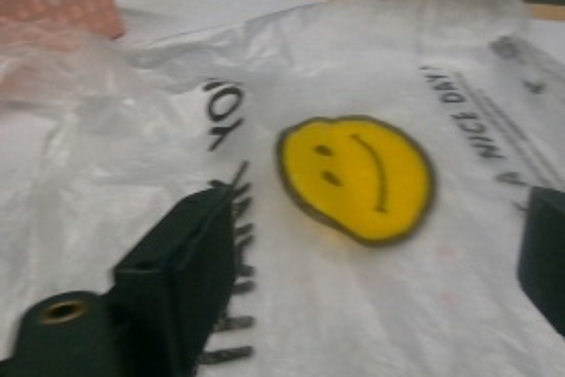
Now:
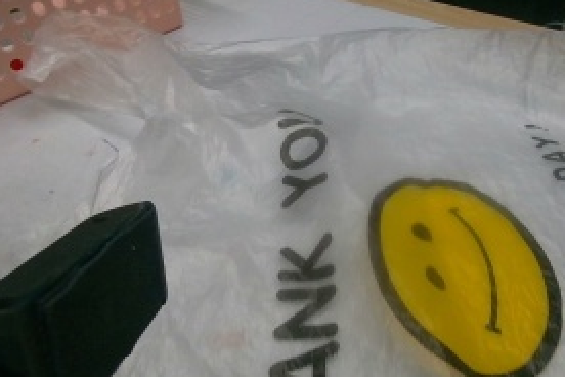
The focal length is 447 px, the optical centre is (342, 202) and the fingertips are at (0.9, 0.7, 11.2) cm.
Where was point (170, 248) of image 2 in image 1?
[113, 187]
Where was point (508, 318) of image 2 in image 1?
[393, 201]
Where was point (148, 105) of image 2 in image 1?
[91, 91]
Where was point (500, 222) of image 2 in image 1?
[393, 138]
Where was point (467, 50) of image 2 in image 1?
[368, 13]
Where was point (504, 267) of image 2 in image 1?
[393, 168]
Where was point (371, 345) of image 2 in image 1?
[280, 233]
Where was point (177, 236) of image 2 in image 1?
[118, 179]
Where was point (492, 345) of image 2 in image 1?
[378, 220]
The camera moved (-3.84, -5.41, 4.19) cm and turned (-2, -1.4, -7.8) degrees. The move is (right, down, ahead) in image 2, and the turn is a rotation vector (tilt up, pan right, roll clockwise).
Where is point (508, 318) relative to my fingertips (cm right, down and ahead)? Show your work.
Same point in image 1: (393, 201)
Lens distortion: small
Without the rotation = (393, 201) rotated by (2, 1.4, 7.8) degrees = (405, 193)
Shift in y = 193 - 318 = -125 px
Pixels from centre = 193 - 202 = -9 px
Depth = (focal length * move down - pixels from centre * move ahead) / shift = (447 * (-5.41) - (-9) * 4.19) / (-125) = (-2418.27 - (-37.71)) / (-125) = -2380.56 / (-125) = 19.0 cm
Right of the camera = (x - centre x) * depth / focal length = (508 - 342) * 19.0 / 447 = 7.1 cm
Down from the camera = (y - centre y) * depth / focal length = (318 - 202) * 19.0 / 447 = 4.9 cm
Offset = (right, down, depth) - fingertips = (7.1, 4.9, 19.0) - (0.9, 0.7, 11.2) = (6.2, 4.2, 7.8) cm
If I closed now, would that point be between the fingertips? no
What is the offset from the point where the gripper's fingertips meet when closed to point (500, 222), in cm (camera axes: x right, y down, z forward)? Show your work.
Same point in image 1: (393, 138)
Lens distortion: small
Without the rotation = (393, 138) rotated by (2, 1.4, 7.8) degrees = (414, 130)
Shift in y = 130 - 222 = -92 px
Pixels from centre = 130 - 202 = -72 px
Depth = (focal length * move down - pixels from centre * move ahead) / shift = (447 * (-5.41) - (-72) * 4.19) / (-92) = (-2418.27 - (-301.68)) / (-92) = -2116.59 / (-92) = 23.0 cm
Right of the camera = (x - centre x) * depth / focal length = (500 - 342) * 23.0 / 447 = 8.1 cm
Down from the camera = (y - centre y) * depth / focal length = (222 - 202) * 23.0 / 447 = 1.0 cm
Offset = (right, down, depth) - fingertips = (8.1, 1.0, 23.0) - (0.9, 0.7, 11.2) = (7.2, 0.3, 11.8) cm
If I closed now, would that point be between the fingertips? no
